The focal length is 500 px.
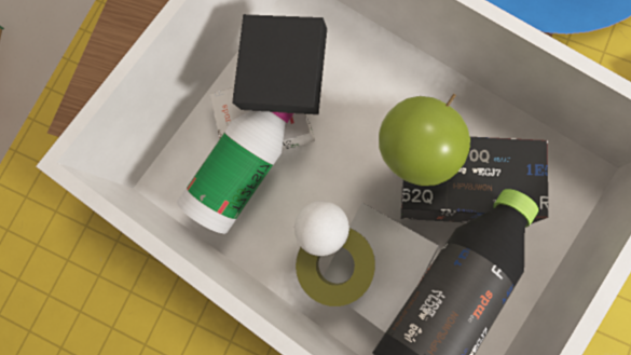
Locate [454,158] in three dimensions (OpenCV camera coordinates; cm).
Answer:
(9.8, -1.4, 34.5)

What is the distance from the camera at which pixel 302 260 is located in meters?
0.416

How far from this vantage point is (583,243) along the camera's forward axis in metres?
0.413

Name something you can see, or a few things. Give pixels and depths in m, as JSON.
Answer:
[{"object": "box", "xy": [280, 64], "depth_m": 0.408}, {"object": "tile", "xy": [392, 265], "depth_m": 0.418}, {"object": "bottle", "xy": [458, 299], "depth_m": 0.322}]

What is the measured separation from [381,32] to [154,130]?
9.54 inches

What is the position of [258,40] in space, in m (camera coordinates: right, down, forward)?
(-0.046, -0.112, 0.414)

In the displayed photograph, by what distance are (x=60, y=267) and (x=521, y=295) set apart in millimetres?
440

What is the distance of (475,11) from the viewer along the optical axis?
37.6 centimetres

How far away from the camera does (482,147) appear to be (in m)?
0.398

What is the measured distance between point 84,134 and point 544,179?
0.364 m

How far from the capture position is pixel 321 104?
0.502 meters

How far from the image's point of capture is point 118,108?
42.2 cm

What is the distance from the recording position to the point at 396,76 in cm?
49.7

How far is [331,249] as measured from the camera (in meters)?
0.382
